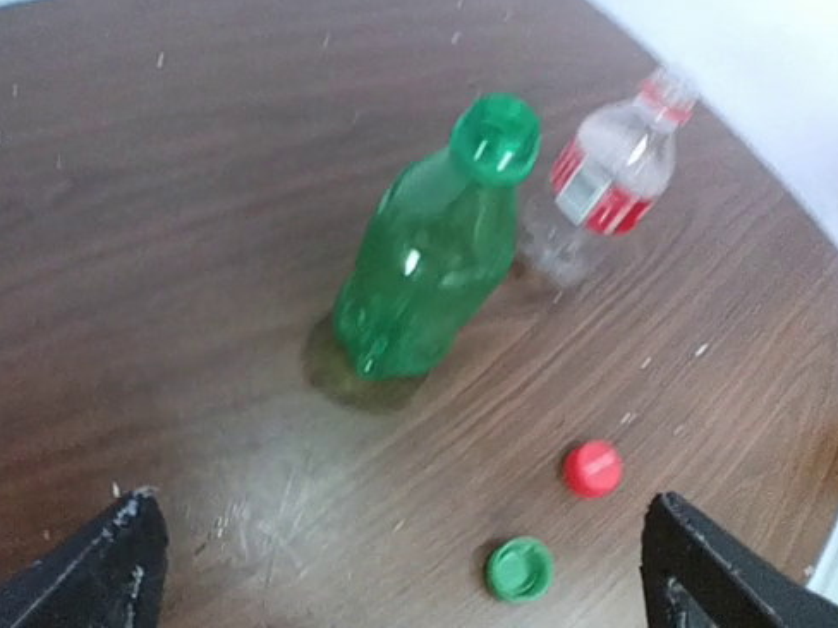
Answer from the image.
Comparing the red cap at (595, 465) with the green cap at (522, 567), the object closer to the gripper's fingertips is the green cap.
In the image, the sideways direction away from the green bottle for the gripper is left.
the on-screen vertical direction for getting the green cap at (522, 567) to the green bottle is up
